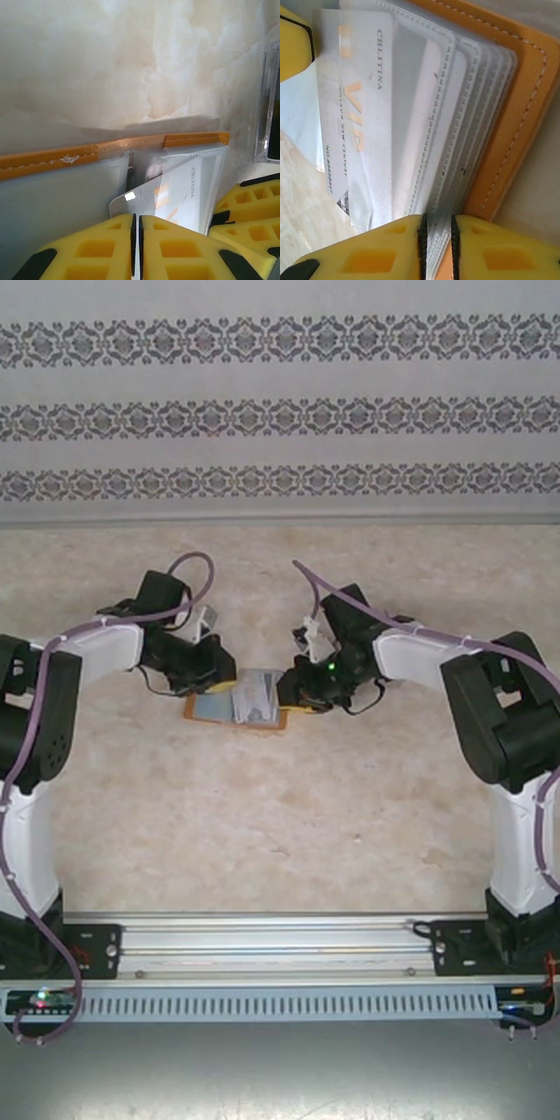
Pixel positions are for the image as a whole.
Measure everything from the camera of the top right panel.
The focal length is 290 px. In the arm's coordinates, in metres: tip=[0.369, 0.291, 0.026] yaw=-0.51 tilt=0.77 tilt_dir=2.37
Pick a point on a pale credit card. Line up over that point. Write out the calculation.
Pale credit card: at (360, 123)
Spot straight below the gripper: (439, 228)
Offset right in the image ≈ -0.035 m
Offset up in the image ≈ 0.030 m
Image right, in the arm's axes = (cos(yaw), sin(yaw)) = (cos(-0.51), sin(-0.51)) = (0.873, -0.488)
Image up, in the arm's axes = (-sin(yaw), cos(yaw)) = (0.488, 0.873)
Move = offset right × image right + offset up × image up = -0.035 × (0.873, -0.488) + 0.030 × (0.488, 0.873) = (-0.016, 0.043) m
Target = tip + move = (0.369, 0.291) + (-0.016, 0.043) = (0.353, 0.334) m
Distance to move = √((-0.016)² + 0.043²) = 0.046 m
Lined up before the move (within 0.02 m)? 0.046 ≥ 0.02, so no
